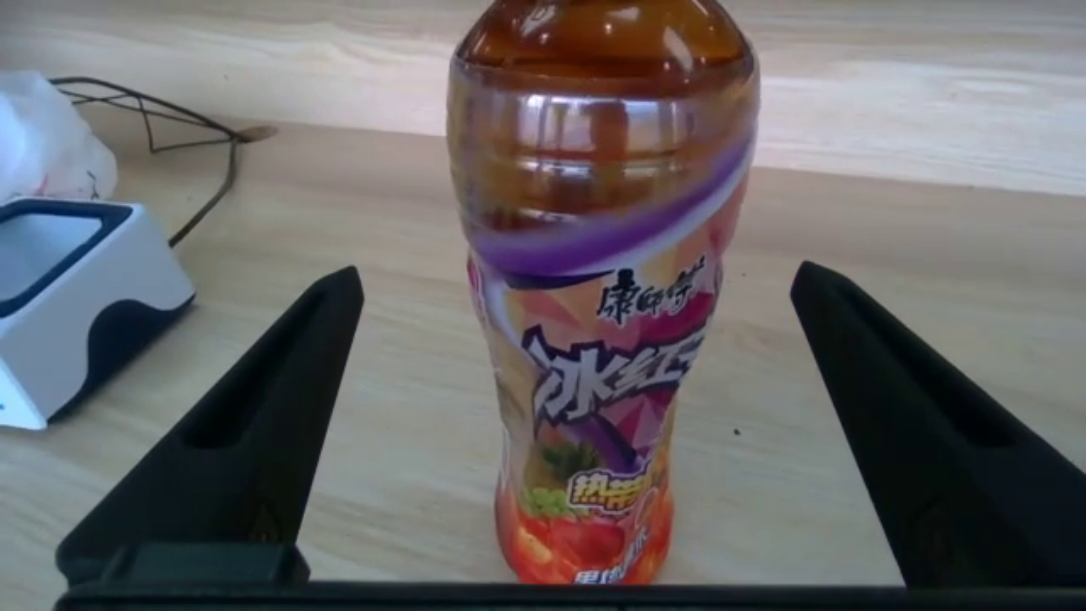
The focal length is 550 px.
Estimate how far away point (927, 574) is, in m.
0.078
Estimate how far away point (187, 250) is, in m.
0.398
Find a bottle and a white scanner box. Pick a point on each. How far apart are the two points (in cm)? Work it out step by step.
Bottle: pixel (620, 313), depth: about 10.4 cm
White scanner box: pixel (95, 287), depth: about 27.8 cm
Offset across the image: about 23.9 cm
Depth offset = 27.8 - 10.4 = 17.4 cm
Distance = sqrt(offset across the image^2 + depth offset^2) = sqrt(23.9^2 + 17.4^2) = 29.6 cm
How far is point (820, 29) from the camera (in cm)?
35.7
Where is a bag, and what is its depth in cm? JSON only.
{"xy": [58, 163], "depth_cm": 40.5}
